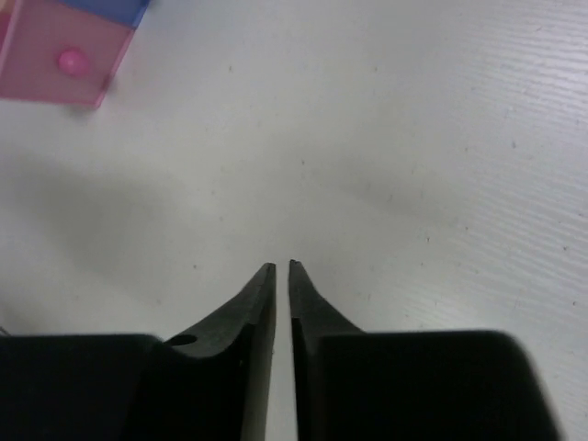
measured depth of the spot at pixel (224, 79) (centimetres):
24.4
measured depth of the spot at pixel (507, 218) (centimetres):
18.5
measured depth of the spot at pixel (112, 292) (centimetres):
34.1
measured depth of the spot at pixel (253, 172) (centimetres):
24.8
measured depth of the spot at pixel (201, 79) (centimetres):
25.3
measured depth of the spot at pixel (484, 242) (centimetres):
19.2
